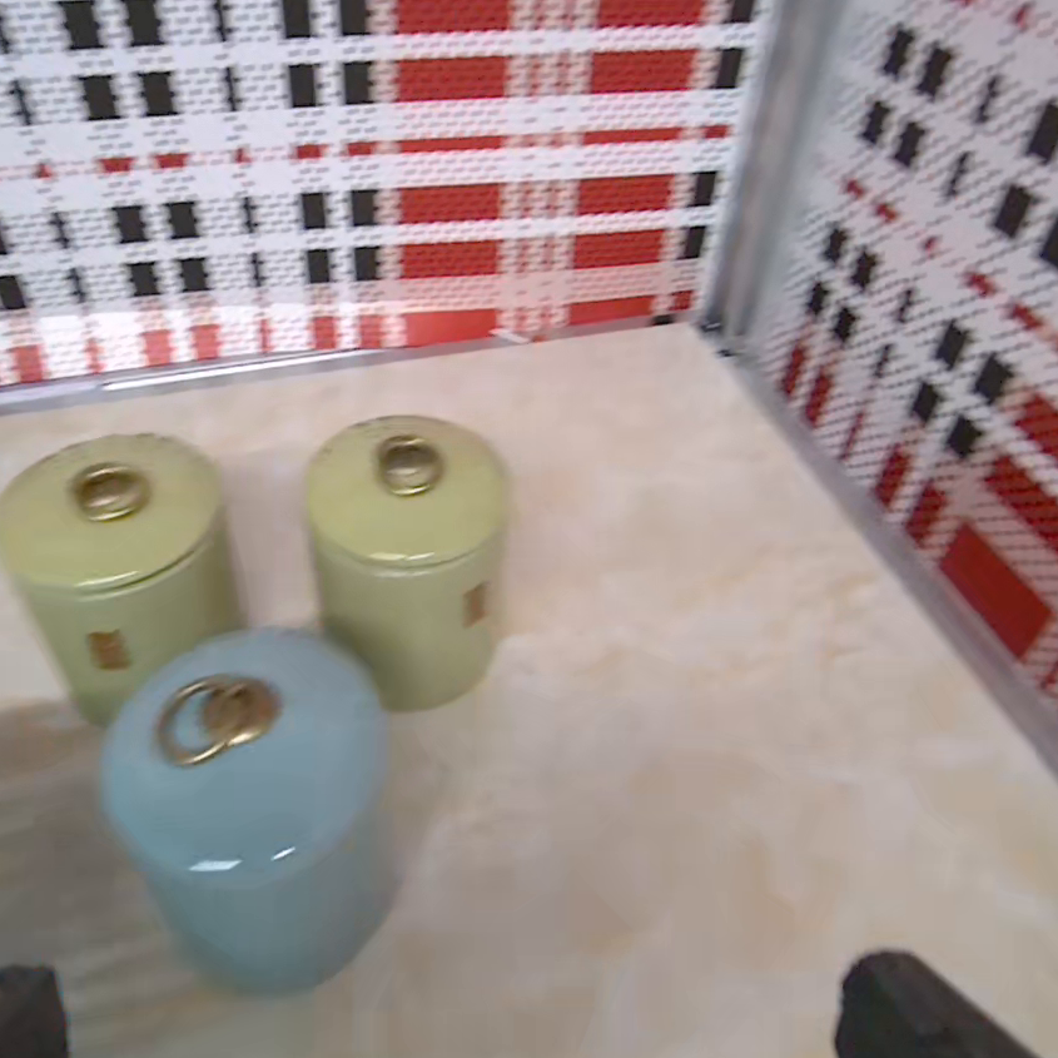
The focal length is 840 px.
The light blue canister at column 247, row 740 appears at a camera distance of 9 in.
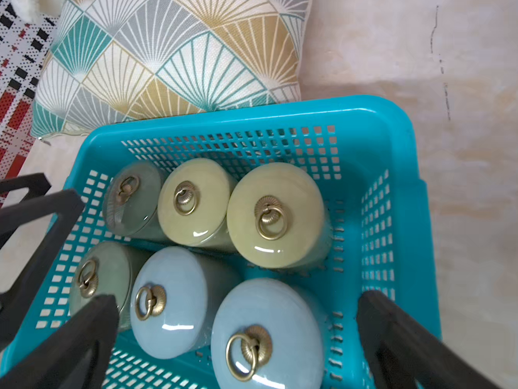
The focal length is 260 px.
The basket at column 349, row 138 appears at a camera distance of 8 in.
